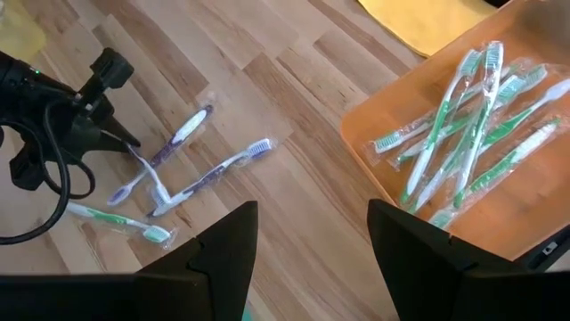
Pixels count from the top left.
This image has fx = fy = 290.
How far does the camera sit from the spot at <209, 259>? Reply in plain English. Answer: From the viewpoint of this photo, the spot at <209, 259> is 62 mm away.
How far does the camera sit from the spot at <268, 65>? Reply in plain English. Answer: From the viewpoint of this photo, the spot at <268, 65> is 388 mm away.
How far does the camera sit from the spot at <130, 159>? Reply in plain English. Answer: From the viewpoint of this photo, the spot at <130, 159> is 397 mm away.
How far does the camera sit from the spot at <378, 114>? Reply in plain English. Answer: From the viewpoint of this photo, the spot at <378, 114> is 343 mm away.
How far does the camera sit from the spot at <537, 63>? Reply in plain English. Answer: From the viewpoint of this photo, the spot at <537, 63> is 314 mm away.
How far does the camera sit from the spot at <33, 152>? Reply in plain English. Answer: From the viewpoint of this photo, the spot at <33, 152> is 306 mm away.
